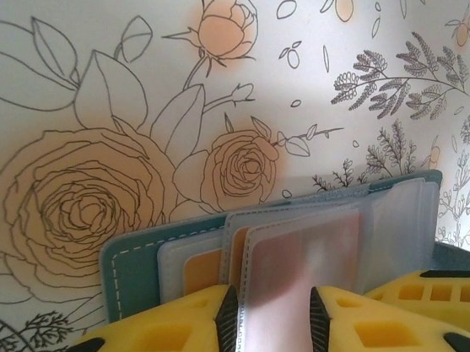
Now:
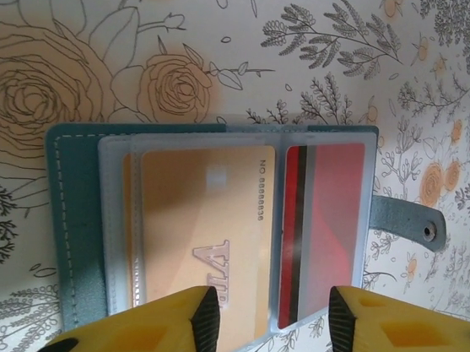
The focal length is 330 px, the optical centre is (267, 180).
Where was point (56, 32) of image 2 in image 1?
[114, 130]
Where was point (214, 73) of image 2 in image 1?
[282, 143]
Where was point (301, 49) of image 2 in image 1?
[371, 99]
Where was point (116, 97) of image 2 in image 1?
[179, 190]
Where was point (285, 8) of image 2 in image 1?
[358, 56]
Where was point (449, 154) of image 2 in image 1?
out of view
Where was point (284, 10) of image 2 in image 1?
[357, 59]
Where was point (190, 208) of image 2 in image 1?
[257, 303]
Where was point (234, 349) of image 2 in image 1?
out of view
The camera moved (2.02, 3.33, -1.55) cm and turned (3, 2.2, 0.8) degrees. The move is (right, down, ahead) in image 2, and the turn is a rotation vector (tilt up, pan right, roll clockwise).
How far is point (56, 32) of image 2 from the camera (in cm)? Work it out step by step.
In image 1: (114, 130)
Lens distortion: small
Without the rotation = (114, 130) rotated by (-3, -2.2, -0.8) degrees = (99, 149)
Parallax in y = 149 - 32 = 117 px
Pixels from centre = 149 - 180 = -31 px
Depth = (focal length * move down - pixels from centre * move ahead) / parallax = (330 * 3.33 - (-31) * (-1.55)) / 117 = (1098.9 - 48.05) / 117 = 1050.85 / 117 = 9.0 cm
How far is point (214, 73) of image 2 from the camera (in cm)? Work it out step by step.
In image 1: (282, 143)
Lens distortion: small
Without the rotation = (282, 143) rotated by (-3, -2.2, -0.8) degrees = (269, 160)
Parallax in y = 160 - 73 = 87 px
Pixels from centre = 160 - 180 = -20 px
Depth = (focal length * move down - pixels from centre * move ahead) / parallax = (330 * 3.33 - (-20) * (-1.55)) / 87 = (1098.9 - 31) / 87 = 1067.9 / 87 = 12.3 cm
